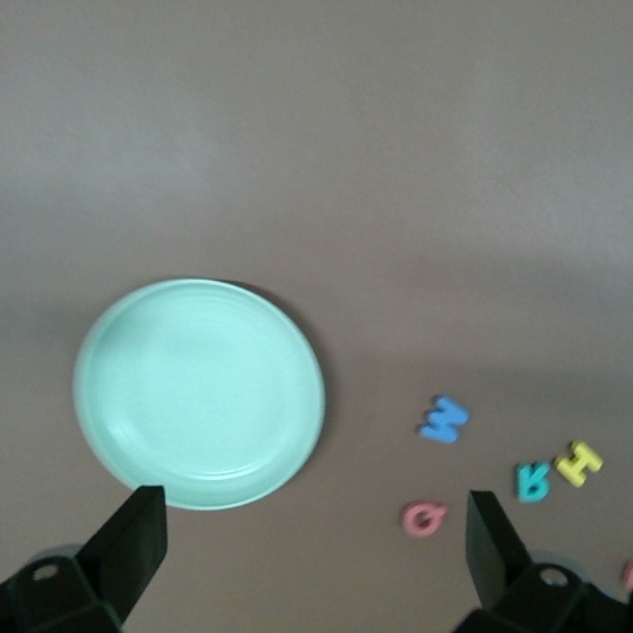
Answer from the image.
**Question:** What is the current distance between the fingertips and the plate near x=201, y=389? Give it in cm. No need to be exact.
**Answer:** Close to 29 centimeters.

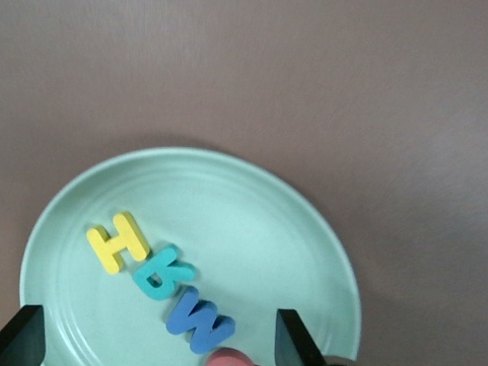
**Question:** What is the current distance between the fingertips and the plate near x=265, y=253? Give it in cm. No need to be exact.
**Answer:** Close to 9 centimeters.

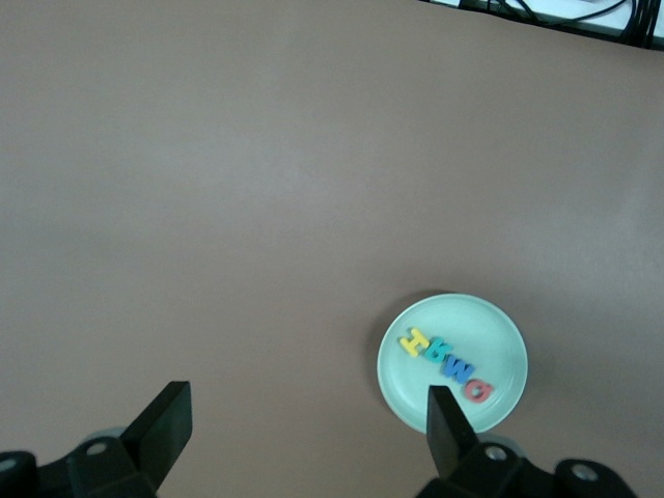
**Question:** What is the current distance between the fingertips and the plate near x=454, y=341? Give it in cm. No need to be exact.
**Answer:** Close to 44 centimeters.

